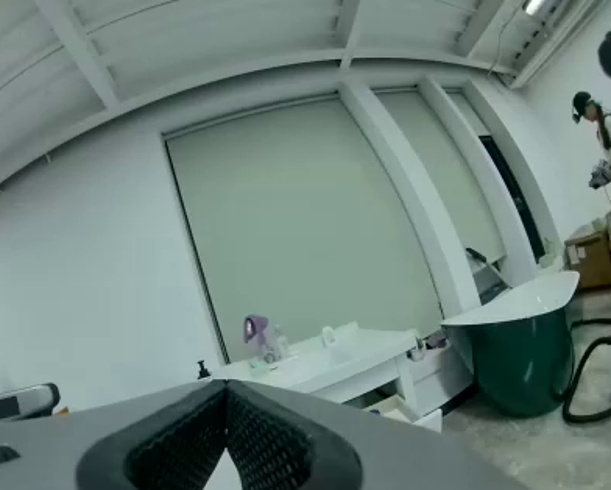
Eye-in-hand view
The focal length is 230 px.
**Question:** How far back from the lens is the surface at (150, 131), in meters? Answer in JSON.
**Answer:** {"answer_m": 1.35}

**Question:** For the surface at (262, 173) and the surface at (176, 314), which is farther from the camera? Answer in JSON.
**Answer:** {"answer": "surface at (262, 173)"}

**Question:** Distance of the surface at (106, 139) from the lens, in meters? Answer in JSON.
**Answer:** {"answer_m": 1.26}

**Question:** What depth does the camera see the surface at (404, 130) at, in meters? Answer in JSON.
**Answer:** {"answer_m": 2.08}

